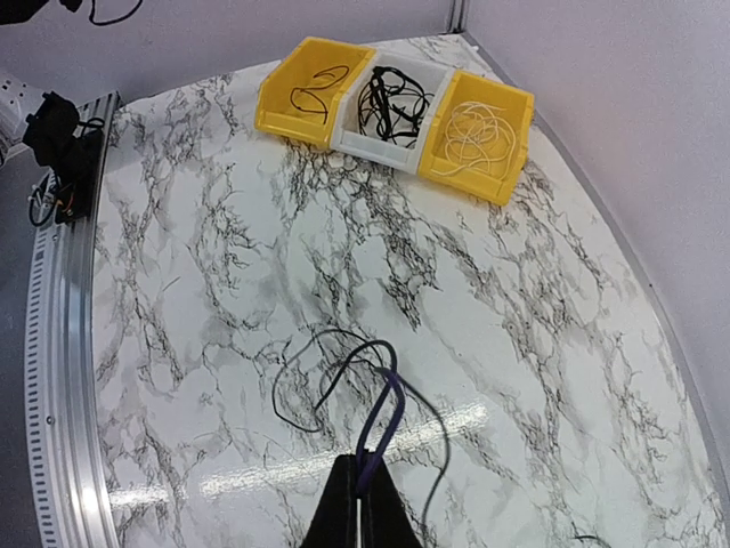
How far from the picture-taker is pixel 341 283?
1.448 feet

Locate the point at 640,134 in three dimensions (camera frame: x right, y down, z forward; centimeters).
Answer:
(36.6, -17.6, 39.3)

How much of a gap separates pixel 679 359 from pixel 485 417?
0.964 feet

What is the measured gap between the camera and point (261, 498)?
336 mm

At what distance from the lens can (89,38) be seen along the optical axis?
1.743ft

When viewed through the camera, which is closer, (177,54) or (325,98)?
(325,98)

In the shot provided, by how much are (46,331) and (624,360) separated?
74.3 centimetres

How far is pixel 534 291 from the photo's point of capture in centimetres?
43.4

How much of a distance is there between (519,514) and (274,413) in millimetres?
273

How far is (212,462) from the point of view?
35.1cm

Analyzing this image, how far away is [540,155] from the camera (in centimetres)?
53.4

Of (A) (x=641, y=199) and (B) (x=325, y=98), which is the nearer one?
(A) (x=641, y=199)

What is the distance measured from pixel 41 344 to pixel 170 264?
0.223 meters

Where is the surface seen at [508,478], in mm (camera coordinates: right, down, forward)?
(154, 210, 340)

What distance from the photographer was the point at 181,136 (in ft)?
1.840

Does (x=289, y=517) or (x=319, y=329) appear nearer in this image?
(x=289, y=517)

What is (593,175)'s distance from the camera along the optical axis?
508 millimetres
